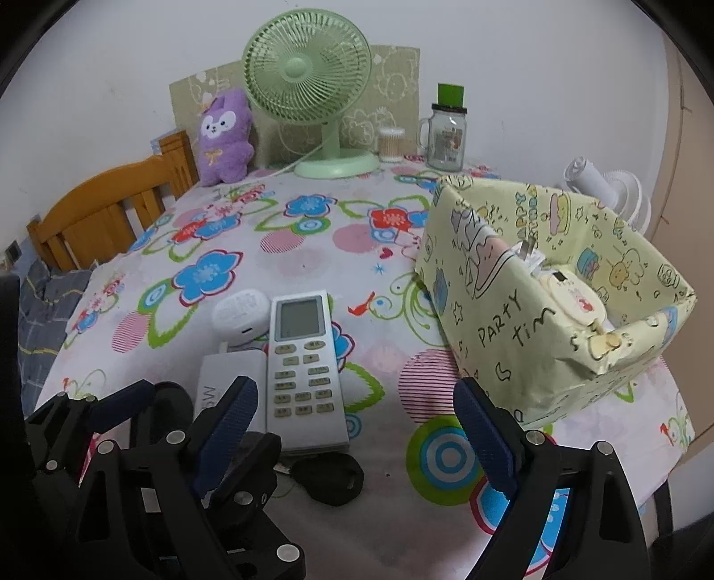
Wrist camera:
closest to lens, the spot at x=432, y=290 or the spot at x=408, y=389	The spot at x=408, y=389.
the spot at x=416, y=333 observed depth	20.0 cm.
camera-nearest of the spot at x=188, y=437 and the spot at x=243, y=199	The spot at x=188, y=437.
estimated 3D distance, the spot at x=416, y=333 to the spot at x=385, y=297	4.4 cm.
distant one of the spot at x=326, y=109, the spot at x=385, y=297	The spot at x=326, y=109.
